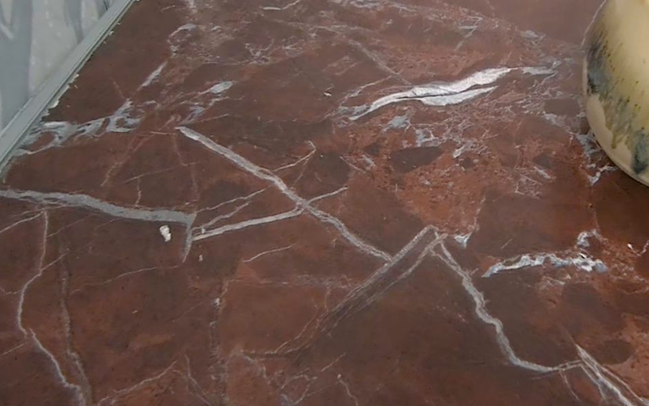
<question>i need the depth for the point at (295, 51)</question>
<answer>30.1 centimetres</answer>
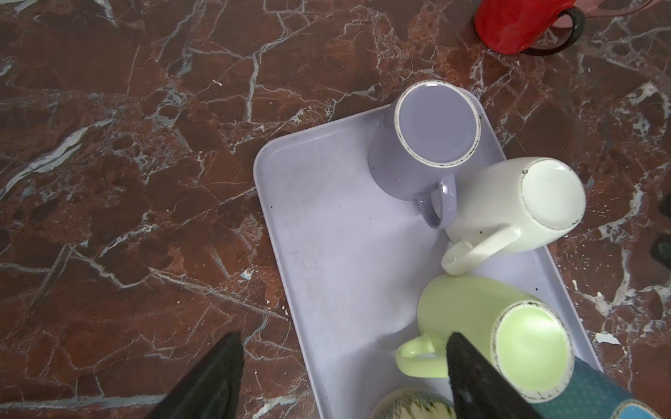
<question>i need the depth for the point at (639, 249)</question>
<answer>29.7 centimetres</answer>
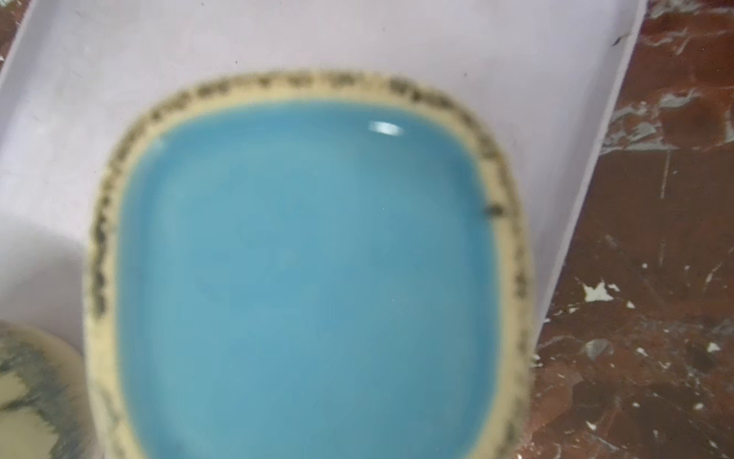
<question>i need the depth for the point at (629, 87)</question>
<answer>20.9 centimetres</answer>
